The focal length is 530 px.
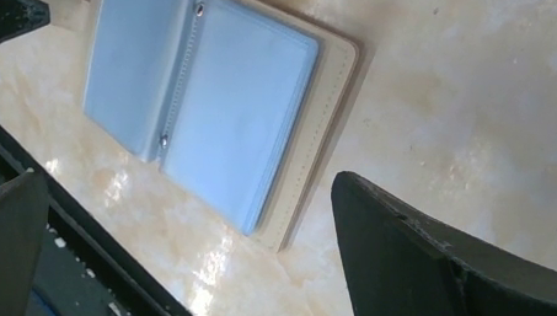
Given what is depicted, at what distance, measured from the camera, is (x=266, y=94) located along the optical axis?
0.23m

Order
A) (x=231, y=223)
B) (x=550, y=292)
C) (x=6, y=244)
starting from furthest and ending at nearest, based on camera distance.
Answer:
(x=231, y=223) > (x=6, y=244) > (x=550, y=292)

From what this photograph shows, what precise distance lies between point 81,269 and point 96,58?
0.486 ft

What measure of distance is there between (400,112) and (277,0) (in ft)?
0.23

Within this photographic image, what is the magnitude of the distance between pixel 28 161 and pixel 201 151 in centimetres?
17.7

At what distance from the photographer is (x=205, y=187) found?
10.29 inches

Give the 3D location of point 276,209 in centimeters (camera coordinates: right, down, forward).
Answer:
(-0.2, 2.3, 24.7)

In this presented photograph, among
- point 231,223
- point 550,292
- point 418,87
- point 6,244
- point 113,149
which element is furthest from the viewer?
point 113,149

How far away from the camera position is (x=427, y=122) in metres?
0.20

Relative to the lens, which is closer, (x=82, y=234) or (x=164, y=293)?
(x=164, y=293)

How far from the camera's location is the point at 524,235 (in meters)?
0.19

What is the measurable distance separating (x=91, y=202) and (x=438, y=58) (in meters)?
0.23

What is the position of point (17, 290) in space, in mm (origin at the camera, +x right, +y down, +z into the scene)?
(-61, 31, 119)

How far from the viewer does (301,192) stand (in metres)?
0.24

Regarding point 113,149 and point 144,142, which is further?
point 113,149

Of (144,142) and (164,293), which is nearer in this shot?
(144,142)

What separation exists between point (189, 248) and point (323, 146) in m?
0.10

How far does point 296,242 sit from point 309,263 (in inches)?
0.41

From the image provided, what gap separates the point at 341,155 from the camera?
0.22m

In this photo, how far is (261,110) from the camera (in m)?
0.23

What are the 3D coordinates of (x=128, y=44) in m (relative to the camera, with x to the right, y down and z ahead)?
(-0.079, -0.060, 0.270)

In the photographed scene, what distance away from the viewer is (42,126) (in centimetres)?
34.2

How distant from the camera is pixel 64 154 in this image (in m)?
0.33
